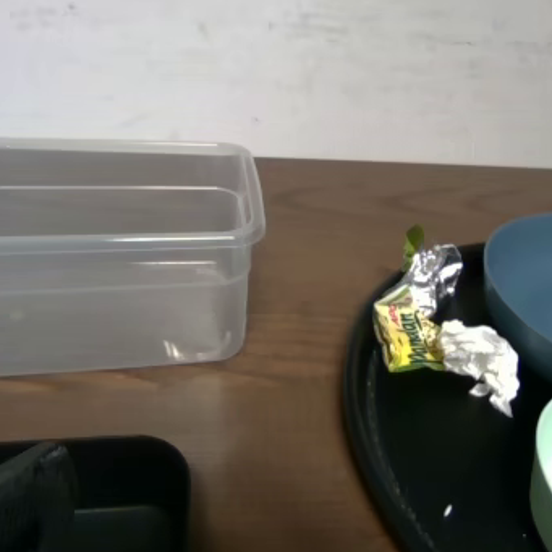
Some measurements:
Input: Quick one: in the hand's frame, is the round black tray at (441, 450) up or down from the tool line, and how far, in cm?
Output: Down by 14.0 cm.
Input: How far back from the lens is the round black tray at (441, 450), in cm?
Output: Roughly 29.1 cm.
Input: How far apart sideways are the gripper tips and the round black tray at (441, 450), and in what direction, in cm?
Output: Right by 6.5 cm.
